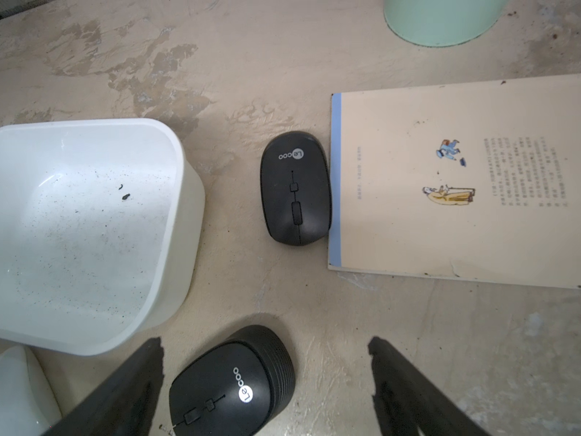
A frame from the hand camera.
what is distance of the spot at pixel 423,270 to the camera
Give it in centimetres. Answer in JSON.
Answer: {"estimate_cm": 19.5}
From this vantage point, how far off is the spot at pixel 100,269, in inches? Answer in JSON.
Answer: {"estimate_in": 9.1}
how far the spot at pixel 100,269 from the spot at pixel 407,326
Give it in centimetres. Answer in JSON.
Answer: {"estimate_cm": 28.3}
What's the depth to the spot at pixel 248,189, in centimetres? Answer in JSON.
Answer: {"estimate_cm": 23.6}
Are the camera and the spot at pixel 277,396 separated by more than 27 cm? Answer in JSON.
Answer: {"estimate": false}
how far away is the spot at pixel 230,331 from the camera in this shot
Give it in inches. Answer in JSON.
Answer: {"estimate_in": 8.0}
